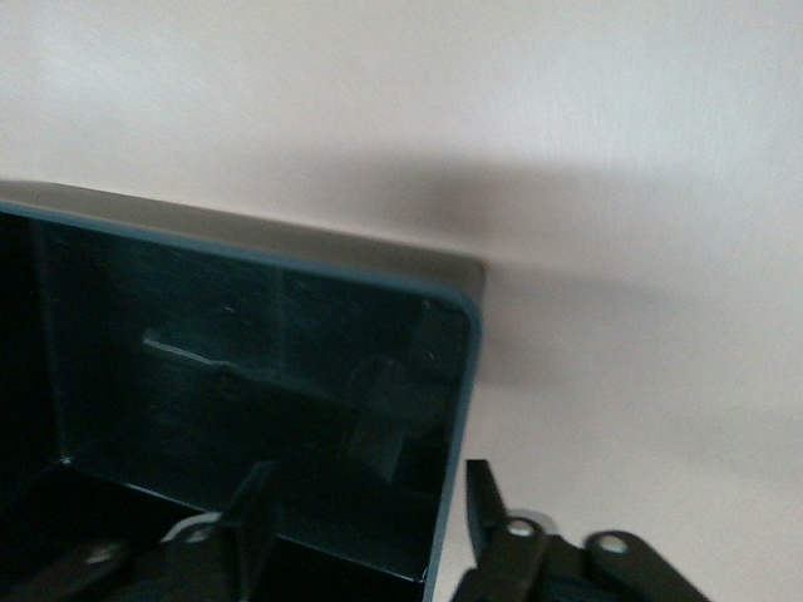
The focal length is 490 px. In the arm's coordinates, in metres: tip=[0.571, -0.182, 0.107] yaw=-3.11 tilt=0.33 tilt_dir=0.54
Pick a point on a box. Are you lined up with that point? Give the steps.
Box: pixel (188, 345)
Going straight down, the gripper lands at: (442, 356)
Error right in the picture ≈ -0.168 m
Error up in the picture ≈ -0.010 m (as if seen from straight overhead; perspective puts the point's pixel above the landing spot)
Picture right, in the arm's axes = (cos(yaw), sin(yaw)) = (cos(-3.11), sin(-3.11)) = (-1.000, -0.032)
Picture up, in the arm's axes = (-sin(yaw), cos(yaw)) = (0.032, -1.000)
Move = error right × picture right + error up × picture up = -0.168 × (-1.000, -0.032) + (-0.010) × (0.032, -1.000) = (0.168, 0.015) m
New position = tip + move = (0.571, -0.182) + (0.168, 0.015) = (0.739, -0.167) m
Distance to move = √(0.168² + 0.015²) = 0.169 m
Lined up (within 0.02 m)? 0.169 ≥ 0.02, so no
